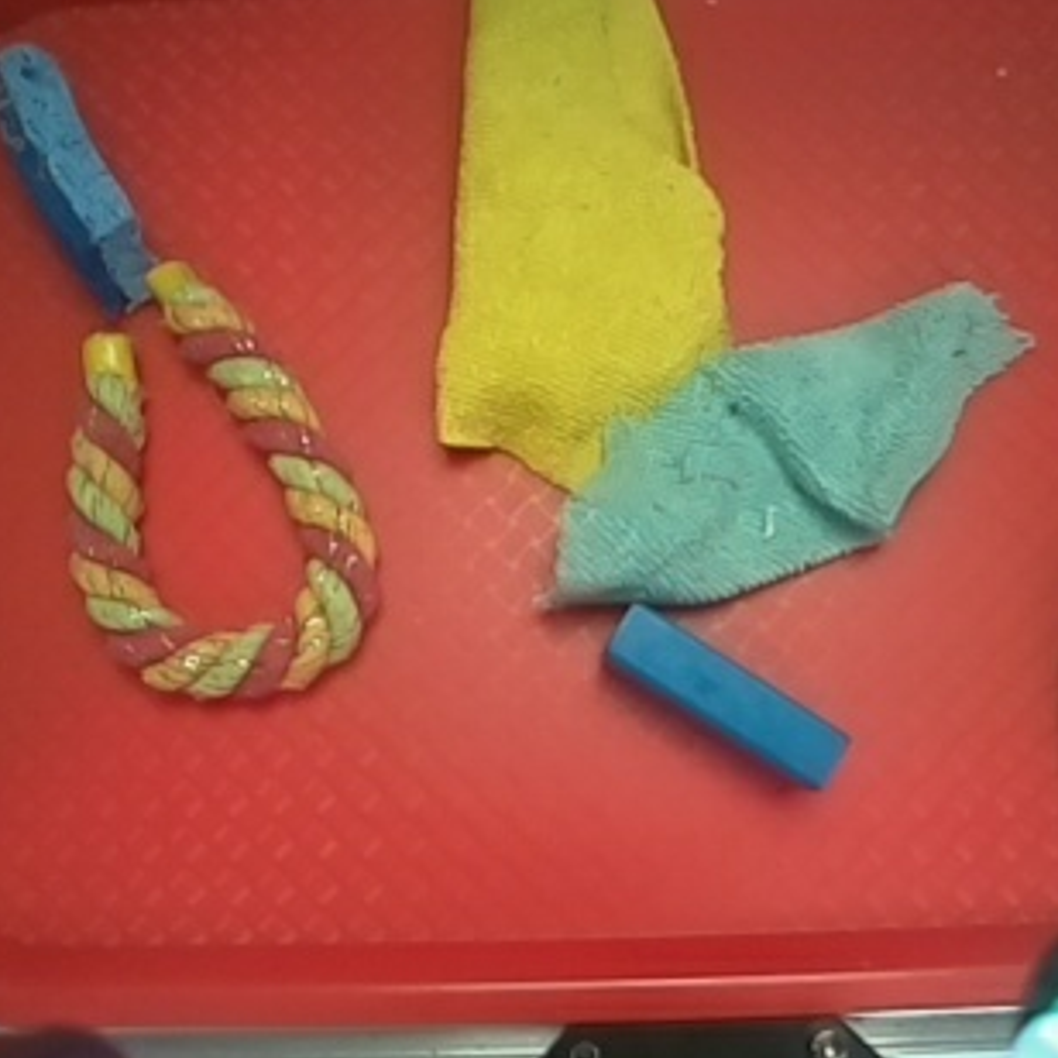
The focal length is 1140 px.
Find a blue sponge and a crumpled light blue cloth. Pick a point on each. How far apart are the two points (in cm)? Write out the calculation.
Blue sponge: at (66, 166), depth ≈ 27.8 cm
Crumpled light blue cloth: at (788, 458), depth ≈ 28.7 cm
Offset in the image plane ≈ 19.7 cm
Depth offset = 28.7 - 27.8 = 0.9 cm
Distance = sqrt(offset in the image plane^2 + depth offset^2) = sqrt(19.7^2 + 0.9^2) = 19.7 cm
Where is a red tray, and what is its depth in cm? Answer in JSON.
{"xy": [599, 963], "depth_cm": 28.3}
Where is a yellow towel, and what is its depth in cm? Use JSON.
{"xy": [565, 197], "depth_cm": 29.1}
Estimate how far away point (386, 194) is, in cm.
30.4
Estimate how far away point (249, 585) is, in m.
0.30
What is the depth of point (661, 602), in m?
0.28
